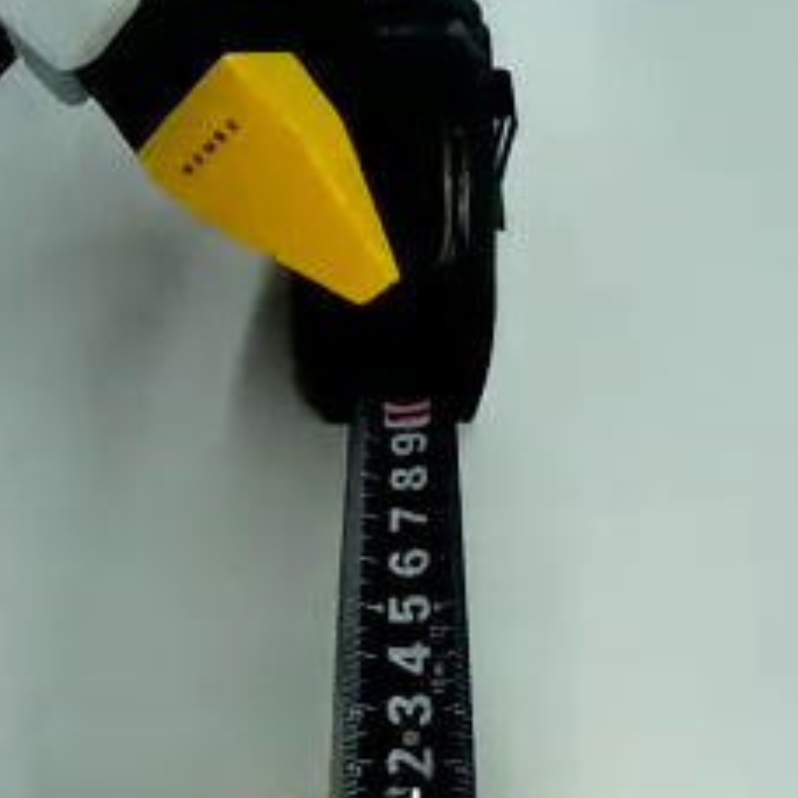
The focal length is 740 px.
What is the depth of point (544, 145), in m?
0.23
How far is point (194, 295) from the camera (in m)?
0.21
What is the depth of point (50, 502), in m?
0.17
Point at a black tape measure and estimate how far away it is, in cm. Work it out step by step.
Position in the image: (404, 624)
Edge pixels: (341, 642), (467, 642)
Span in the image = 467 − 341 = 126 px
Actual span ≈ 2.2 cm
Depth = focal length × actual span ÷ span in the image = 740 × 2.2 ÷ 126 = 12.9 cm
